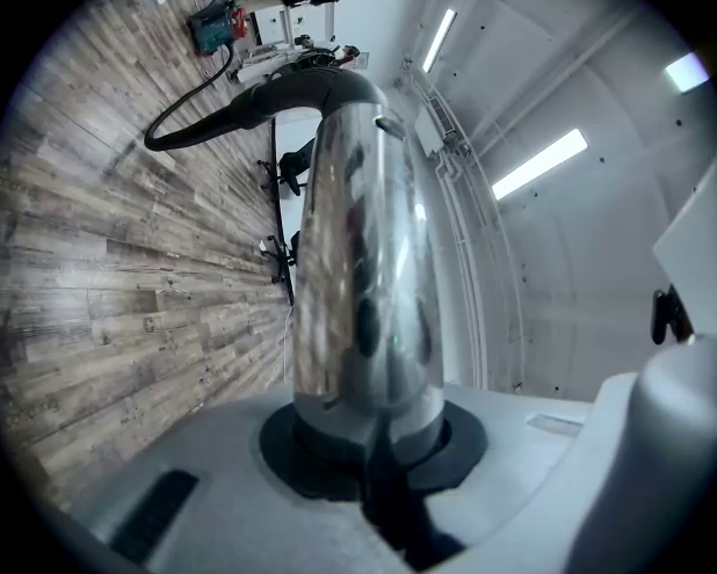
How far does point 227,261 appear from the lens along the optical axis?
1215 mm

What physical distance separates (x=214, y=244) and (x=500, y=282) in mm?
3445

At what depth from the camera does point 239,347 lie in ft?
3.680

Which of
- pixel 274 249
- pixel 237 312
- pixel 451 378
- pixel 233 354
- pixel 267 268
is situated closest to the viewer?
pixel 233 354

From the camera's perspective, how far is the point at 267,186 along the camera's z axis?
2.209m

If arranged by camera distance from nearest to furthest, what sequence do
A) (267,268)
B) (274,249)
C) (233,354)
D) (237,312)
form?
(233,354)
(237,312)
(267,268)
(274,249)

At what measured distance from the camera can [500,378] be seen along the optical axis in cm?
234.5

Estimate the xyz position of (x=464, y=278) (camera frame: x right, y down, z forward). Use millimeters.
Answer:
(1543, -120, 2306)

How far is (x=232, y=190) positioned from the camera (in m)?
1.364

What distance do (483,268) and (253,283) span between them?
3148 mm

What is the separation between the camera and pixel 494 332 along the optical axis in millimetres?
2394

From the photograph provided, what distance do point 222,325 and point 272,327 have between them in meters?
0.782

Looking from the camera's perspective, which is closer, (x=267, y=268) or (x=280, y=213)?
(x=267, y=268)

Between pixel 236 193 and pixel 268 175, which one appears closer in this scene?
pixel 236 193

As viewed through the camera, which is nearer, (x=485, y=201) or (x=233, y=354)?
(x=233, y=354)

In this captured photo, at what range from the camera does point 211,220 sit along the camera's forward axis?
1.045m

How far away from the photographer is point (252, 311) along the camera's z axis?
1445 millimetres

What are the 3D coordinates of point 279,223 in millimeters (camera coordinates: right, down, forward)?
(-1280, -1026, 2595)

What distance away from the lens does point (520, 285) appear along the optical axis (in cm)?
214.4

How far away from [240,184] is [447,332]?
11.714 ft

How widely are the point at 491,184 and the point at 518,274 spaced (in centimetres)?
146.4

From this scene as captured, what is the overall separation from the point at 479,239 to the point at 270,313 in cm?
317.5

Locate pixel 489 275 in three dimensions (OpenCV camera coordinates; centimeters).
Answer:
(210.3, -18.9, 242.1)
